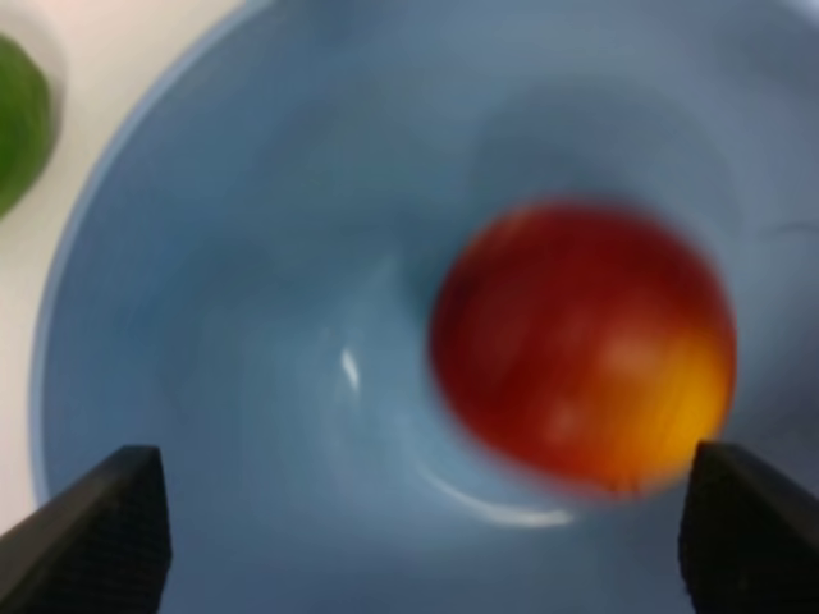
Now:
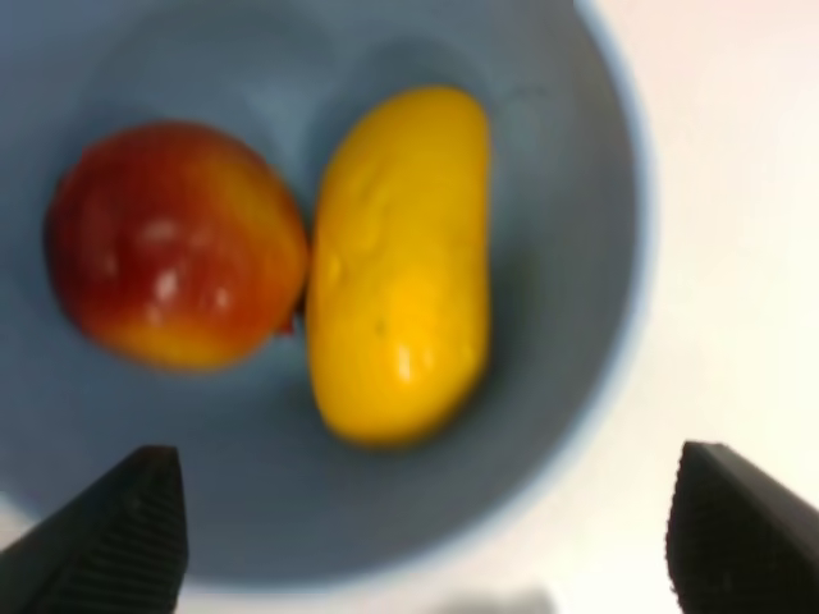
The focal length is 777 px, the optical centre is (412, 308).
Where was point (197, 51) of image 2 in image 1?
[384, 147]
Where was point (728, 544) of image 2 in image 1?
on the gripper
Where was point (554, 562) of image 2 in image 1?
out of view
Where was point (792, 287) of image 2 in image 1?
out of view
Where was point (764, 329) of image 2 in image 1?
out of view
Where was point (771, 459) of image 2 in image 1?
out of view
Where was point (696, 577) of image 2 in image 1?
on the gripper
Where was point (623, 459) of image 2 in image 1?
out of view
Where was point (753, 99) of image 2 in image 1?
out of view
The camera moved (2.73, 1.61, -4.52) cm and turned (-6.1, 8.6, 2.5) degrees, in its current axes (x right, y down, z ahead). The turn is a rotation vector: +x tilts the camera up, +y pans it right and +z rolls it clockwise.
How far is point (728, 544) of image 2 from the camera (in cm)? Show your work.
In image 1: it moves with the camera, so can't triangulate
Estimated depth ≈ 10.2 cm
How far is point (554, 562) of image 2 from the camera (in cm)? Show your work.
In image 1: out of view, so can't triangulate
Estimated depth ≈ 30.4 cm
